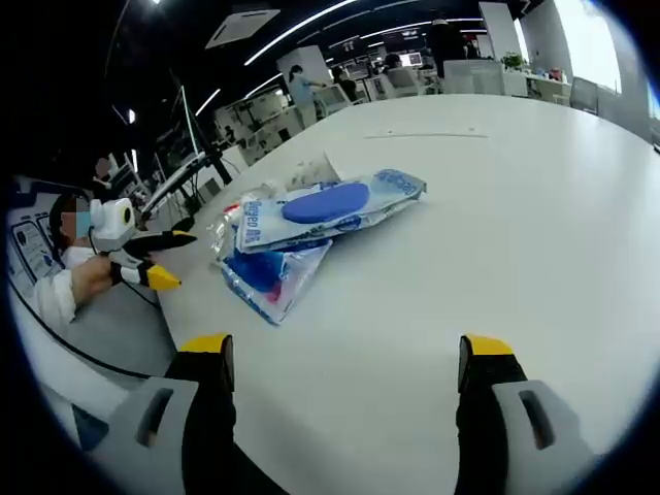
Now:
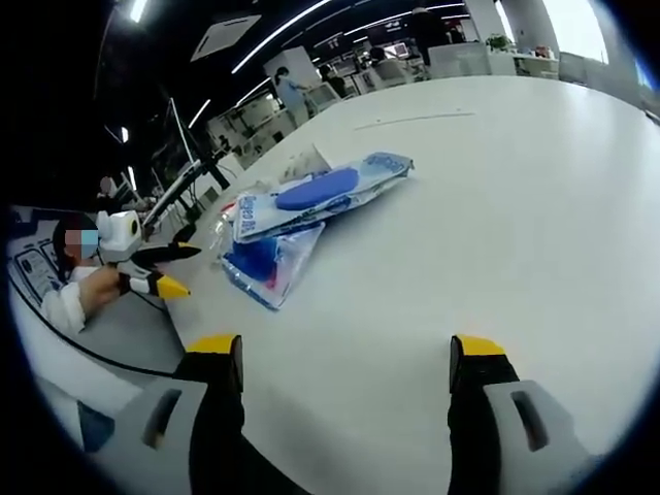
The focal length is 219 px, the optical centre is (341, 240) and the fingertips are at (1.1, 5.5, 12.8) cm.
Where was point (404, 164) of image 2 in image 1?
[417, 187]
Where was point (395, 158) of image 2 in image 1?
[408, 178]
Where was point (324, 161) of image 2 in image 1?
[334, 172]
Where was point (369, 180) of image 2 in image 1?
[380, 200]
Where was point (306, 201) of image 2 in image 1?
[315, 215]
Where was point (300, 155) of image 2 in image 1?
[310, 163]
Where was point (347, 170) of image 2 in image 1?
[356, 184]
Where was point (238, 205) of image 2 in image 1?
[243, 209]
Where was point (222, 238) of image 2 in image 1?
[222, 241]
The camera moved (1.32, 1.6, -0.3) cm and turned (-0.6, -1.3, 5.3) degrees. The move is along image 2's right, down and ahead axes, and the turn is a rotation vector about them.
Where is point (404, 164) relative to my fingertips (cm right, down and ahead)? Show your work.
Match in image 1: (417, 187)
Lens distortion: small
Corrected for the turn = (417, 187) rotated by (0.6, 1.3, -5.3) degrees = (417, 177)
Disparity in x = 417 - 404 = 13 px
Pixels from centre = 417 - 341 = 76 px
Depth = (focal length * move right - pixels from centre * move ahead) / disparity = (219 * 1.32 - 76 * (-0.3)) / 13 = (289.08 - (-22.8)) / 13 = 311.88 / 13 = 24.0 cm
Right of the camera ~ 7.5 cm
Down from the camera ~ -9.0 cm
From the fingertips = (right, down, depth) - fingertips = (7.5, -9.0, 24.0) - (1.1, 5.5, 12.8) = (6.4, -14.5, 11.2) cm
If I closed now, would that point be between the fingertips? no
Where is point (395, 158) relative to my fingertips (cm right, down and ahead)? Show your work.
Match in image 1: (408, 178)
Lens distortion: small
Corrected for the turn = (408, 178) rotated by (0.6, 1.3, -5.3) degrees = (407, 169)
Disparity in x = 407 - 395 = 12 px
Pixels from centre = 407 - 341 = 66 px
Depth = (focal length * move right - pixels from centre * move ahead) / disparity = (219 * 1.32 - 66 * (-0.3)) / 12 = (289.08 - (-19.8)) / 12 = 308.88 / 12 = 25.7 cm
Right of the camera ~ 6.8 cm
Down from the camera ~ -10.5 cm
From the fingertips = (right, down, depth) - fingertips = (6.8, -10.5, 25.7) - (1.1, 5.5, 12.8) = (5.7, -16.0, 12.9) cm
If I closed now, would that point be between the fingertips? no
